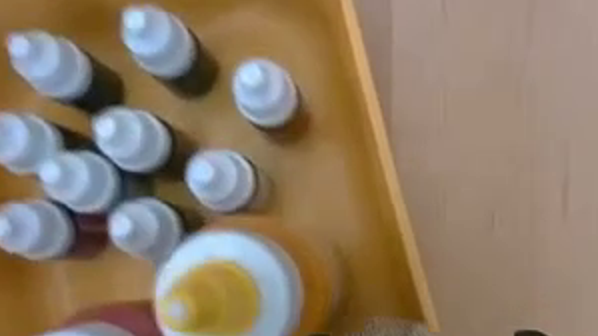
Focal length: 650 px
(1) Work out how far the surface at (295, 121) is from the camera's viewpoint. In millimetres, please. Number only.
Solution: 229
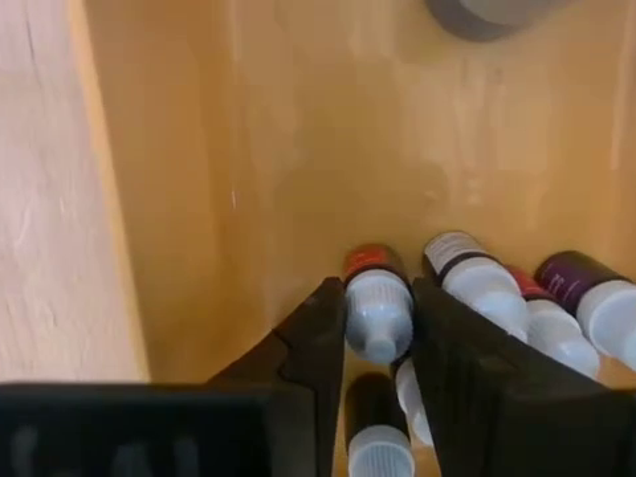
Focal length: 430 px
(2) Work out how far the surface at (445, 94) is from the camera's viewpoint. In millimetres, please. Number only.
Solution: 115
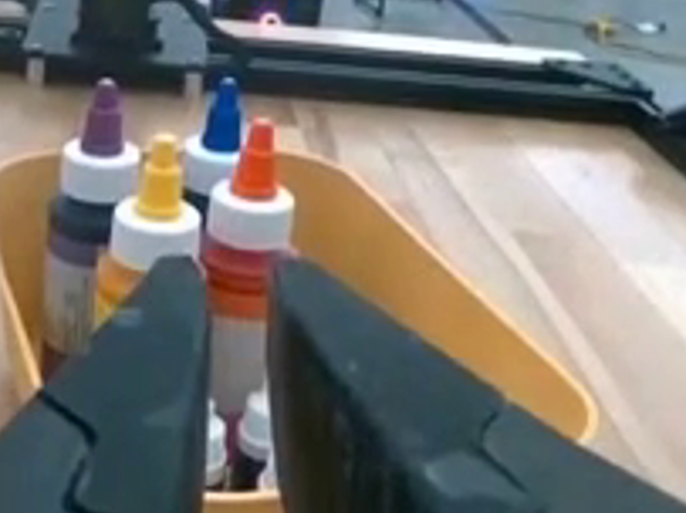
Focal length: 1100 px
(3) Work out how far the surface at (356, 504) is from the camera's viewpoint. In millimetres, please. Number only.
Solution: 82
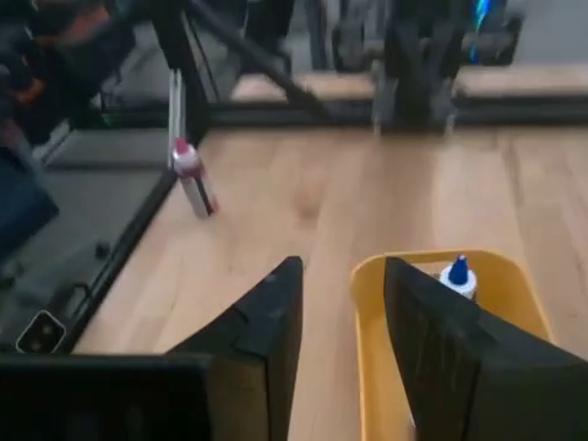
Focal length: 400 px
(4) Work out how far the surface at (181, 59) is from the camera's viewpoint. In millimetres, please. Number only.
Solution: 632
